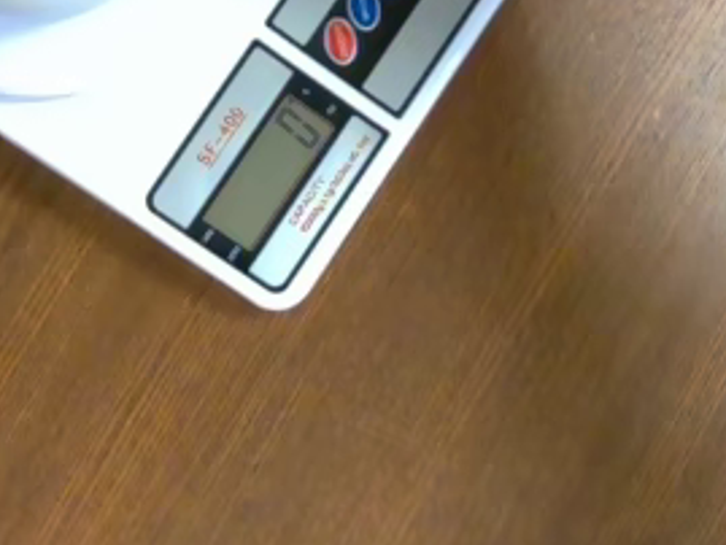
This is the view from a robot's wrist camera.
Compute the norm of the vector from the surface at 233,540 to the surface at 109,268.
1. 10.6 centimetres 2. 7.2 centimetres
1

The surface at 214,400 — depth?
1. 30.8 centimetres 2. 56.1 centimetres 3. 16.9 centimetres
1

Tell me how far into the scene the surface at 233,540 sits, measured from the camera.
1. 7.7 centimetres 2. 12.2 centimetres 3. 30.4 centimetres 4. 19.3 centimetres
3

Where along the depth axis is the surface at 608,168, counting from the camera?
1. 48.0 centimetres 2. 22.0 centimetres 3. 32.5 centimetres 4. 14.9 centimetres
3

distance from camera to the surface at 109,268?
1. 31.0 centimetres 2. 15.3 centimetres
1

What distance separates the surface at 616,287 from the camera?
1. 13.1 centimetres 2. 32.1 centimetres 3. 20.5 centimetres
2

